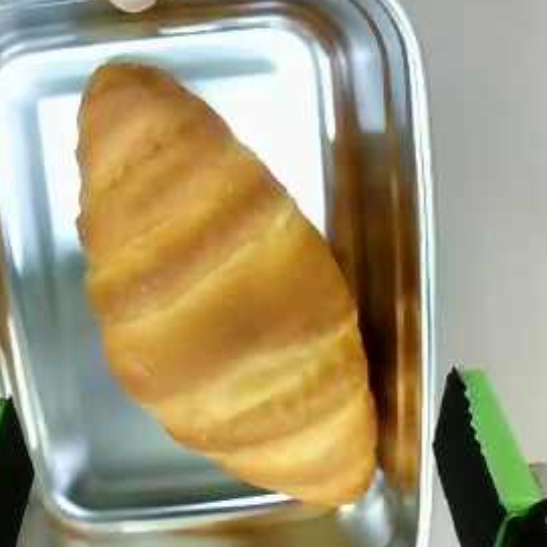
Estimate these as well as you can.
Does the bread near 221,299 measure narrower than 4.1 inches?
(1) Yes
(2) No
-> 1
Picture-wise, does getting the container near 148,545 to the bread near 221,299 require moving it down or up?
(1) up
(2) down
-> 1
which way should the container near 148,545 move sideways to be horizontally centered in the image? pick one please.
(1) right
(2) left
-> 1
